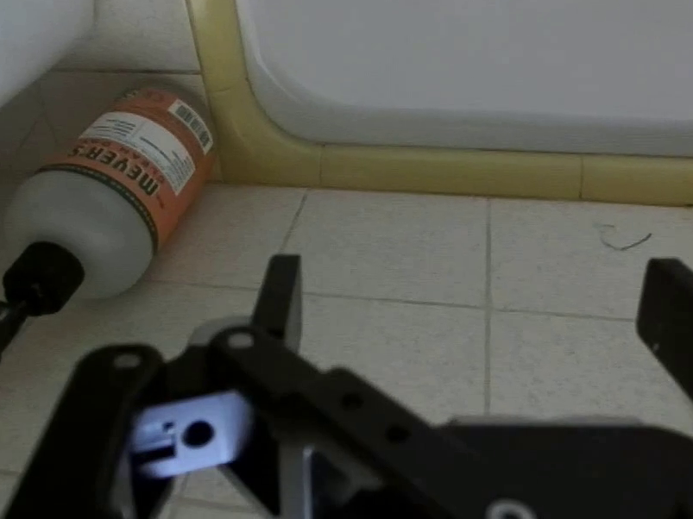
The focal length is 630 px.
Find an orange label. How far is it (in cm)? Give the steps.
Pixel: (141, 151)
Opposite edges: (93, 123), (198, 193)
Apparent size = sqrt((198 - 93)**2 + (193 - 123)**2) = 126 px
True size ~ 6.3 cm
Distance = focal length * true size / apparent size = 630 * 6.3 / 126 = 31.5 cm
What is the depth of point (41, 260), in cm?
26.7
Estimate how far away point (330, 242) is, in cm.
34.4
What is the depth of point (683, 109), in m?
0.35
